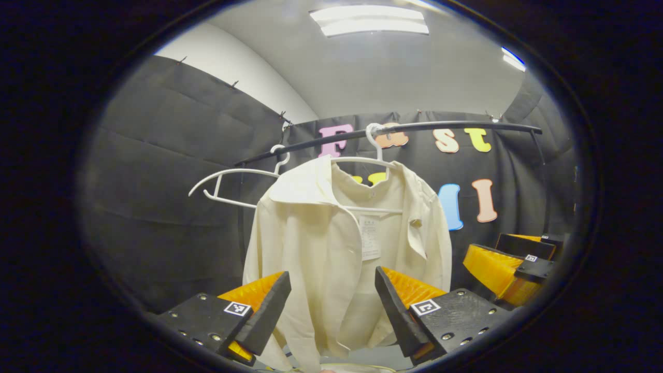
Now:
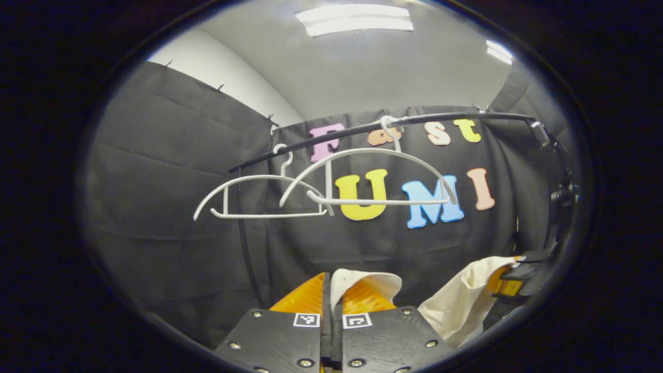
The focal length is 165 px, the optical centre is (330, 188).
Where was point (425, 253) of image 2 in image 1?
hidden
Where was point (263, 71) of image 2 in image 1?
[279, 68]
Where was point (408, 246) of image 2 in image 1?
hidden
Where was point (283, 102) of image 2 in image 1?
[299, 99]
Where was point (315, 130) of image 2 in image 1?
[324, 129]
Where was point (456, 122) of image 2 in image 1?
[466, 130]
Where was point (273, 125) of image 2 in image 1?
[285, 122]
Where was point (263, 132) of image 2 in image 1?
[275, 128]
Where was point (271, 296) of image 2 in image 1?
hidden
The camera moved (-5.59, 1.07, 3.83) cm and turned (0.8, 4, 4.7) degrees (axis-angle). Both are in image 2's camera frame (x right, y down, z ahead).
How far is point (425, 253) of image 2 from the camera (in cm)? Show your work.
Match in image 1: hidden, so can't triangulate
Estimated depth ≈ 67.0 cm
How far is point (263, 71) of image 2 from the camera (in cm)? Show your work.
Match in image 1: (279, 68)
Lens distortion: too large to triangulate
Estimated depth ≈ 157.6 cm
